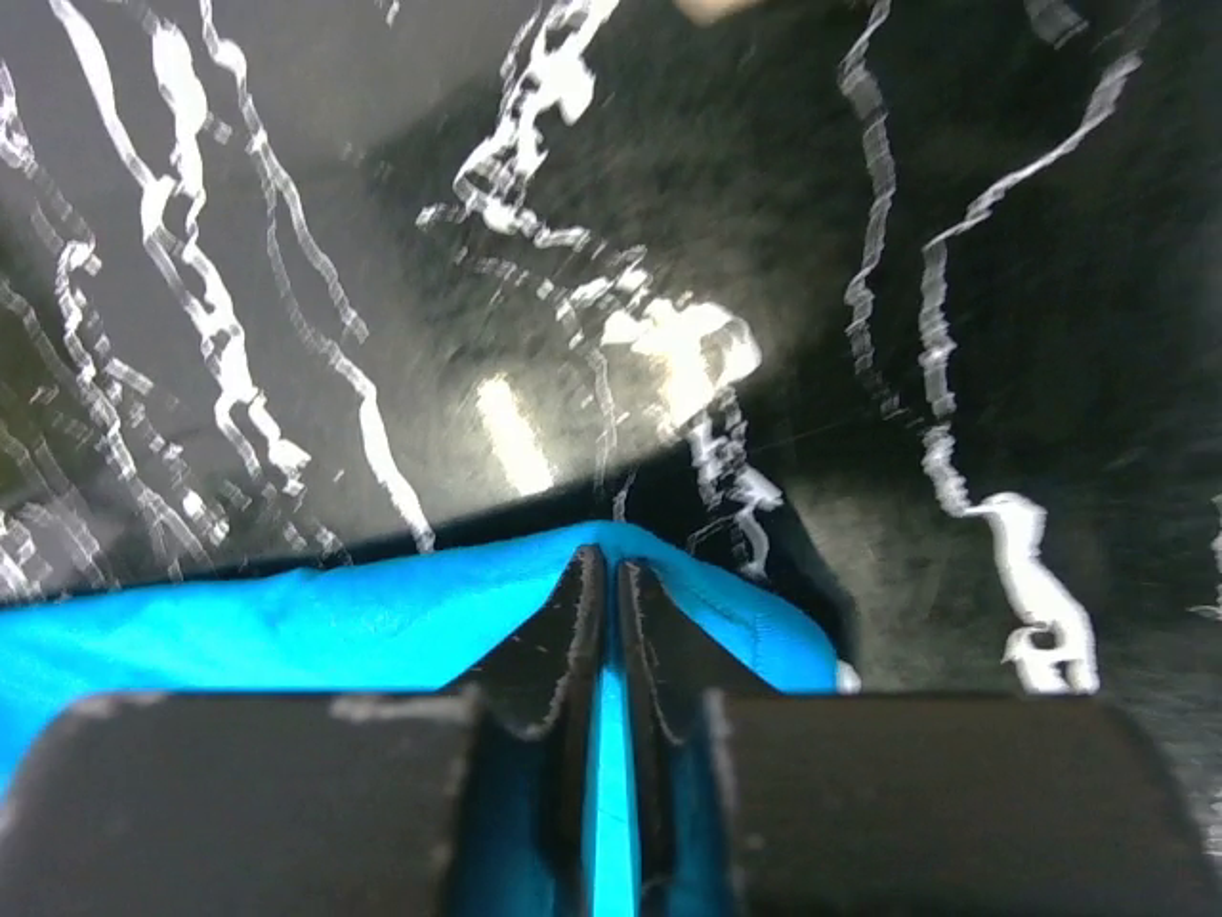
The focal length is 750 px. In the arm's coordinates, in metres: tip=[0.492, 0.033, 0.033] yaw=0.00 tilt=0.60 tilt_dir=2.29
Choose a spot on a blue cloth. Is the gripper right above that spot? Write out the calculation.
Blue cloth: at (392, 625)
Where the gripper would land: (626, 544)
Error right in the image ≈ -0.069 m
Error up in the image ≈ -0.042 m
Image right, in the arm's axes = (cos(yaw), sin(yaw)) = (cos(0.00), sin(0.00)) = (1.000, 0.000)
Image up, in the arm's axes = (-sin(yaw), cos(yaw)) = (0.000, 1.000)
Move = error right × image right + error up × image up = -0.069 × (1.000, 0.000) + (-0.042) × (0.000, 1.000) = (-0.069, -0.042) m
New position = tip + move = (0.492, 0.033) + (-0.069, -0.042) = (0.423, -0.009) m
Length of the move = √((-0.069)² + (-0.042)²) = 0.081 m
Lined up (within 0.02 m)? 0.081 ≥ 0.02, so no
